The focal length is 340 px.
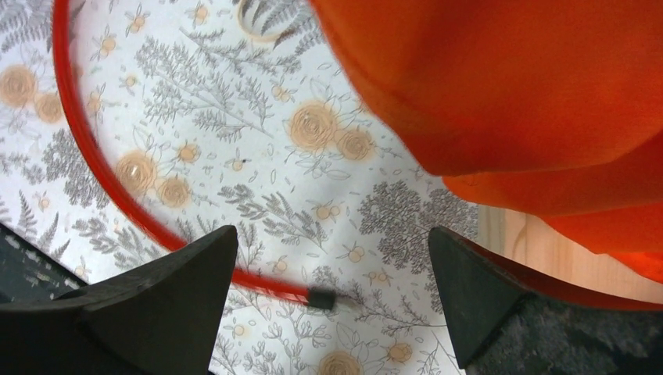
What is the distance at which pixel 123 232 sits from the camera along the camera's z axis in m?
0.311

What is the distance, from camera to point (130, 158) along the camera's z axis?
314 millimetres

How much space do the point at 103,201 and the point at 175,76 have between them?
135 mm

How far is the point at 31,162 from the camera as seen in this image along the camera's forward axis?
1.044 feet

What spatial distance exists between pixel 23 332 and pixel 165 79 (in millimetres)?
316

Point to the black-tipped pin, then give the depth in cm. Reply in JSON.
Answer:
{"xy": [320, 298], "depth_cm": 29.9}

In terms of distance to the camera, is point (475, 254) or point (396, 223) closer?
point (475, 254)

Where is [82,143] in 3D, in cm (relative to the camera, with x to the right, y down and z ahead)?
(-23.9, -4.6, 31.7)

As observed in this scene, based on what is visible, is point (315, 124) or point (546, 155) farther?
point (315, 124)

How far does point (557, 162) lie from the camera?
8.8 cm

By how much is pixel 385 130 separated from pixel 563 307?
25.3 cm

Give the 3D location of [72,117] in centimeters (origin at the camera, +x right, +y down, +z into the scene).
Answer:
(-25.0, -7.0, 31.8)

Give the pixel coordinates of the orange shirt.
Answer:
(508, 77)

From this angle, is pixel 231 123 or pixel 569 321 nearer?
pixel 569 321

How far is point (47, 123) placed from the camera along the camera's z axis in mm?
319

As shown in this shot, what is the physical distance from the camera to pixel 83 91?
31.9 centimetres

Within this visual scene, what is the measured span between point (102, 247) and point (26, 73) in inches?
7.28

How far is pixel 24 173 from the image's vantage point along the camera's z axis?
12.53 inches

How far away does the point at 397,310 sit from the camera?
0.296 m
